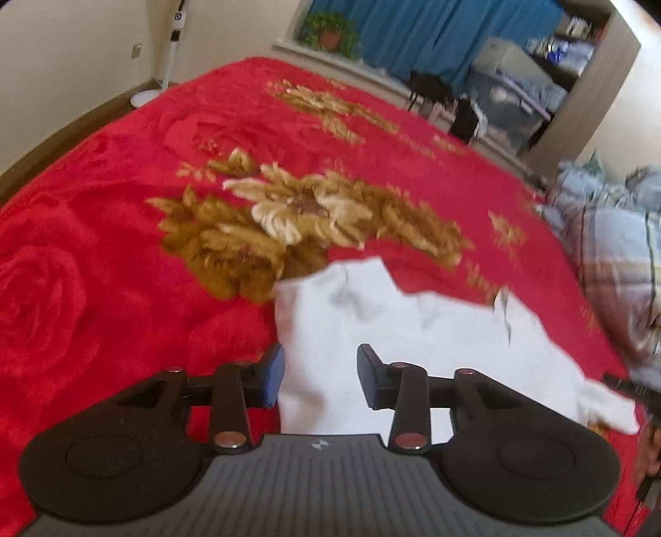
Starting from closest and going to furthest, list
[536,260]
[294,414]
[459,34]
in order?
[294,414], [536,260], [459,34]

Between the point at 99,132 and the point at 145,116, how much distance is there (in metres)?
0.10

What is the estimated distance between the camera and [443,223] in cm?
54.1

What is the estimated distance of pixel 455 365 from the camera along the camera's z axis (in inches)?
11.26

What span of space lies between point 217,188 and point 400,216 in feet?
0.95

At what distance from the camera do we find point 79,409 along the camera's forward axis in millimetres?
140

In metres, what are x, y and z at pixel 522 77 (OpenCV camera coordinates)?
(1.398, -1.382, 1.466)

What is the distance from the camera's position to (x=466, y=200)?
0.71m

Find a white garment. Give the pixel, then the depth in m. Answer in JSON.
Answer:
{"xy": [396, 330], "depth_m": 0.280}

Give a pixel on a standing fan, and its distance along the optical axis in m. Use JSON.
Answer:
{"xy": [173, 49], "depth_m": 1.194}

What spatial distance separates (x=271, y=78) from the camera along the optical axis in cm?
80.7

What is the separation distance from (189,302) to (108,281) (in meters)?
0.07

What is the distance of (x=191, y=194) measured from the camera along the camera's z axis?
1.056 feet

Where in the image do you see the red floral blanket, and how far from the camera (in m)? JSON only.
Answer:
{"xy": [123, 231], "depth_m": 0.249}

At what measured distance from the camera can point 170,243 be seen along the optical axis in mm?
267

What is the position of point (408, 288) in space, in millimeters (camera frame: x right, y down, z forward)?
(104, 15, 364)

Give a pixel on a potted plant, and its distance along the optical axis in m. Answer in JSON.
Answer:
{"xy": [330, 35], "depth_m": 1.564}

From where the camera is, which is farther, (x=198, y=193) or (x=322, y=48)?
(x=322, y=48)

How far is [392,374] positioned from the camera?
3.94 inches

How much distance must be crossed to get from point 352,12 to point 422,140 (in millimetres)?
1600
